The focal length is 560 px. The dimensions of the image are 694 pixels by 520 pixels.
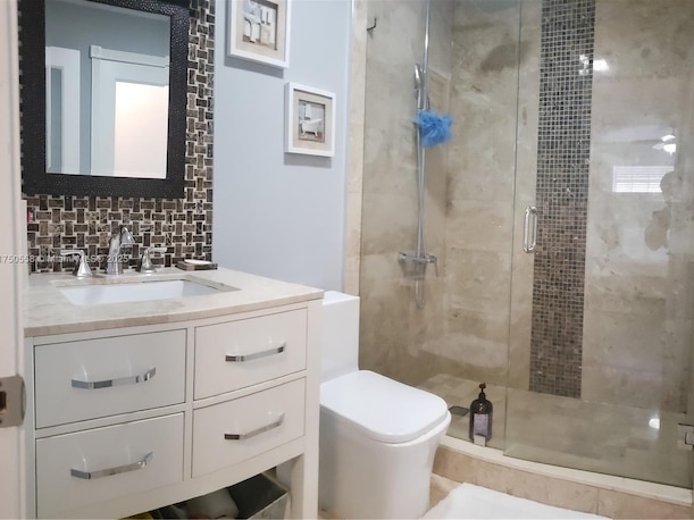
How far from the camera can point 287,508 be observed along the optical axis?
5.47 ft

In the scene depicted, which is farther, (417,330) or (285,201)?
(417,330)

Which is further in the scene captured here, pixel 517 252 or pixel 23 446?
pixel 517 252

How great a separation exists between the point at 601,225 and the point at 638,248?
21 centimetres

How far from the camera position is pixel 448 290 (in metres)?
3.28

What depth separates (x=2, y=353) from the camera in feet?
2.04

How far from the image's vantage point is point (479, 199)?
127 inches

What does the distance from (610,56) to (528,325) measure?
1.45 meters

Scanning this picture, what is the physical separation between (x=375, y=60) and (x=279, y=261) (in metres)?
1.10

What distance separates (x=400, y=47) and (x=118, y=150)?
1.59 m

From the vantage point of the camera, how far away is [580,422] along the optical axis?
2.67 m

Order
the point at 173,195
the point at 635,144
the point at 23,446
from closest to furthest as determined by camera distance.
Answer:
1. the point at 23,446
2. the point at 173,195
3. the point at 635,144

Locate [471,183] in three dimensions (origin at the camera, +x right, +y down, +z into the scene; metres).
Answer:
(0.72, -0.44, 3.24)

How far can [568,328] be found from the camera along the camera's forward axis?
3.02 m

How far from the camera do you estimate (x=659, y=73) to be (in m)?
2.73

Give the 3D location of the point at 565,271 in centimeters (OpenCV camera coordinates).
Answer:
(116, 6, 300)

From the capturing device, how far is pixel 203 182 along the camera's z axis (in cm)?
203

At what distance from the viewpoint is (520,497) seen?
2204 millimetres

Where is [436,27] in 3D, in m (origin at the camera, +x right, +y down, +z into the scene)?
(0.49, -1.26, 3.05)

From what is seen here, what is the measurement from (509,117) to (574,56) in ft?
1.42

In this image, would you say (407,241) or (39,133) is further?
(407,241)

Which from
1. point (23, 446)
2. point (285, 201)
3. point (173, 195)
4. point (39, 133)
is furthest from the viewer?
point (285, 201)

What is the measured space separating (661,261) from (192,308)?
240cm
